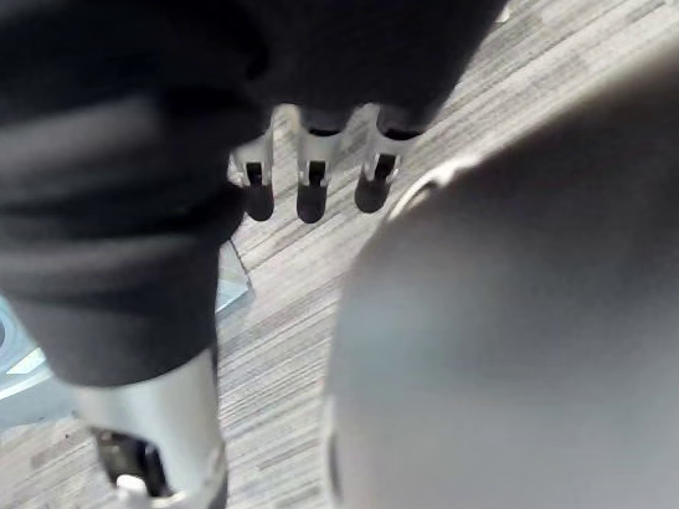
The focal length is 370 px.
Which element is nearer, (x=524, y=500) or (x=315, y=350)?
(x=524, y=500)

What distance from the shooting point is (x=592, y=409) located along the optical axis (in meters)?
0.06

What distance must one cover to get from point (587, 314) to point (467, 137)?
23.79 inches

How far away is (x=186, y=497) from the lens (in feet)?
0.19

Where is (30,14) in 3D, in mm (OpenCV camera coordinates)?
(-28, -22, 32)

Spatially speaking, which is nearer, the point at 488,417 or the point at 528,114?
the point at 488,417

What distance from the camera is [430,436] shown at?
0.269ft

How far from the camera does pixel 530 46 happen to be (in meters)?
0.62

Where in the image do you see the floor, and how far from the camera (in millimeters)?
(288, 320), 656 millimeters

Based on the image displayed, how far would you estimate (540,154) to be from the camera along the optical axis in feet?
0.36

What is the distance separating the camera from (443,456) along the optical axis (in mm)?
78

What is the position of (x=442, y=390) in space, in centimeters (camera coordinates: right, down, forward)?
(2.2, 3.0, 8.3)

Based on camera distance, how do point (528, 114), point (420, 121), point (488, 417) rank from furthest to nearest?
point (528, 114), point (420, 121), point (488, 417)

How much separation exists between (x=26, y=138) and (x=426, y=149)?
0.65m

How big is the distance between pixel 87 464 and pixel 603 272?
980mm

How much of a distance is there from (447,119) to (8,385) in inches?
29.12

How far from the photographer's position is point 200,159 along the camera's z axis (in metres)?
0.05

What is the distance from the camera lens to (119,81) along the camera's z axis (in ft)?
0.13
